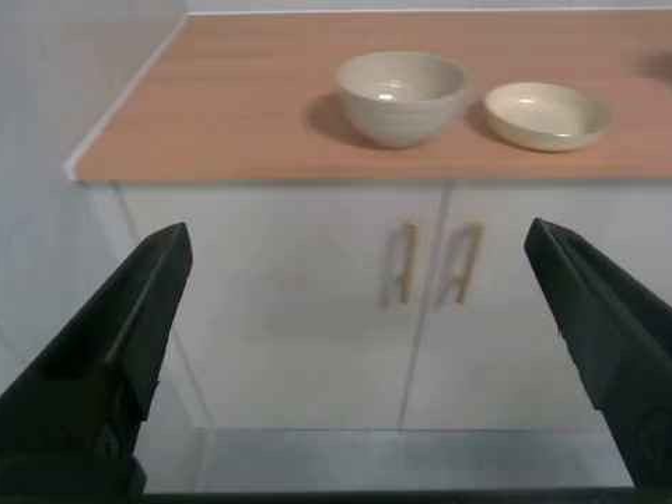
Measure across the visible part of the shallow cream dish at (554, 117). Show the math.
True size ~ 14.4 cm
Edges: (486, 117), (605, 117)
Size in the image = 605 - 486 = 119 px
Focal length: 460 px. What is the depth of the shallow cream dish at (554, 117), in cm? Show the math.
Depth = focal length * true size / size in the image = 460 * 14.4 / 119 = 55.7 cm
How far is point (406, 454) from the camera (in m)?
1.035
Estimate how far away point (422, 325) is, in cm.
71.5
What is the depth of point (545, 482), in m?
0.983
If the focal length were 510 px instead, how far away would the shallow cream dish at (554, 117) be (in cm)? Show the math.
Depth = focal length * true size / size in the image = 510 * 14.4 / 119 = 61.7 cm
